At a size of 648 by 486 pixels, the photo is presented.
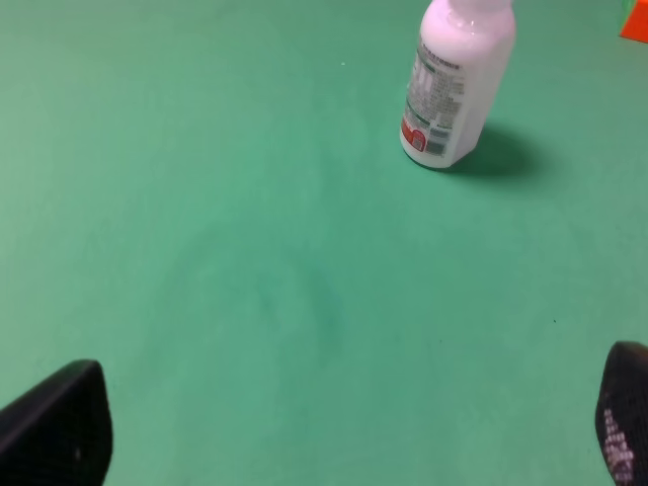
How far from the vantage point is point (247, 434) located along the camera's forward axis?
1.131ft

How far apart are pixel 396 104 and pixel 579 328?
0.215 metres

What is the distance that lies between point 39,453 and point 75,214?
356mm

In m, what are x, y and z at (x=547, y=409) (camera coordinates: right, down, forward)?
(0.130, 0.099, 0.361)

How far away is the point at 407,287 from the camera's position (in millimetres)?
399

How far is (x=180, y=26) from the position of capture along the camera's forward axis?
1.722ft

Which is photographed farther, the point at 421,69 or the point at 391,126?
the point at 391,126

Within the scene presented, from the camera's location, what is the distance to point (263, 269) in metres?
0.401

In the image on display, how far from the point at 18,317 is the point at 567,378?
332 mm

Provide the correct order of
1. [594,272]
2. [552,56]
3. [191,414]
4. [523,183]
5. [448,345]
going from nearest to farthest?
1. [191,414]
2. [448,345]
3. [594,272]
4. [523,183]
5. [552,56]

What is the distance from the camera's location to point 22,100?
0.472 meters

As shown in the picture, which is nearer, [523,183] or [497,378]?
[497,378]

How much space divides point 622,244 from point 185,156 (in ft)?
1.023

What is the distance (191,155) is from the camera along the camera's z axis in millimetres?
451

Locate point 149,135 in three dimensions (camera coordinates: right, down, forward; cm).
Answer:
(-12.9, -7.8, 45.9)

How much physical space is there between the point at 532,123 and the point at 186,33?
0.291m

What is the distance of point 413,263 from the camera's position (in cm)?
40.9

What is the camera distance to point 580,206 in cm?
44.1

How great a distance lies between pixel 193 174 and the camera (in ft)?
1.446

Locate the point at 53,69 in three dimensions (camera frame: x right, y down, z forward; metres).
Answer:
(-0.213, -0.134, 0.491)

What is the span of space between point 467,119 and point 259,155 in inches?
5.89

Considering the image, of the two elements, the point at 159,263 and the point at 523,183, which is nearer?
the point at 159,263

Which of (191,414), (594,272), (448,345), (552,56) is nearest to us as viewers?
(191,414)
